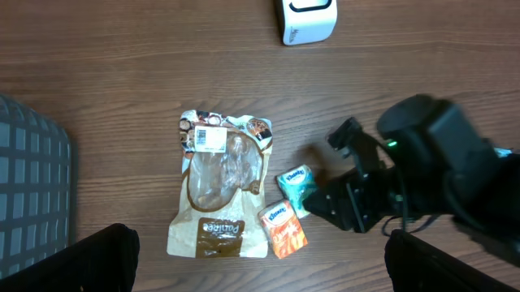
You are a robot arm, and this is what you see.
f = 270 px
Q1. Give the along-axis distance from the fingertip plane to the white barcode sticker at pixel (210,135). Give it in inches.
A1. 12.0in

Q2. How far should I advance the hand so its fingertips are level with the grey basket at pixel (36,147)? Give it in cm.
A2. 20.6cm

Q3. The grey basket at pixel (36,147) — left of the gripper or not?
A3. yes

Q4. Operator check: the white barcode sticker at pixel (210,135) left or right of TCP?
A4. left

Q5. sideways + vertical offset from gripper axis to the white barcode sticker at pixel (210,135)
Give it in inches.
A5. left by 3.1in; down by 3.6in

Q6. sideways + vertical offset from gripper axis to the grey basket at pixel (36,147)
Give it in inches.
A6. left by 10.5in; down by 2.5in

